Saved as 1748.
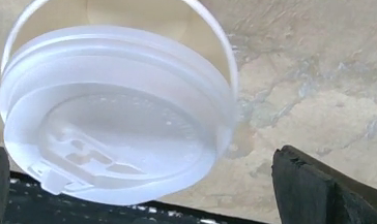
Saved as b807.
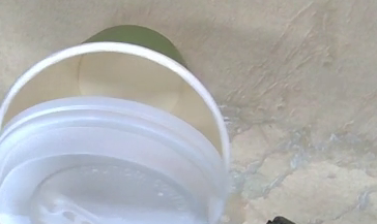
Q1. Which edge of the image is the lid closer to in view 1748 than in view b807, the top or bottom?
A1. Top.

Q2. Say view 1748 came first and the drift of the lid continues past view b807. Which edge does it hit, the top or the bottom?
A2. The bottom.

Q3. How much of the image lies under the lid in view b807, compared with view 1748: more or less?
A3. Less.

